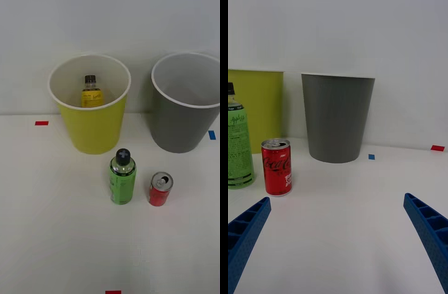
true distance the gray bin located at <338, 119> to the small red can located at <276, 167> = 201 millimetres.
d_depth(pixel <417, 124>, the green-labelled plastic bottle located at <237, 147>) = 288 millimetres.
viewer distance to the small red can located at <276, 167> = 331 millimetres.
pixel <237, 191> depth from viewpoint = 365 millimetres.
